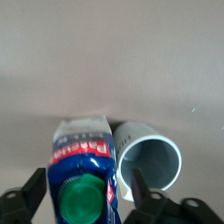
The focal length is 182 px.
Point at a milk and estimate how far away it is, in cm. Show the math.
Position in the image: (82, 163)
Opposite edges: (47, 175), (116, 169)
Span in the image = √((116 − 47)² + (175 − 169)²) = 69 px
Real span ≈ 6.0 cm
Depth = focal length × real span ÷ span in the image = 182 × 6.0 ÷ 69 = 15.8 cm
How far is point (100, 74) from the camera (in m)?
0.30
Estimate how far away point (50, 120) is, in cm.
30.7
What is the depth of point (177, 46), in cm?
29.8
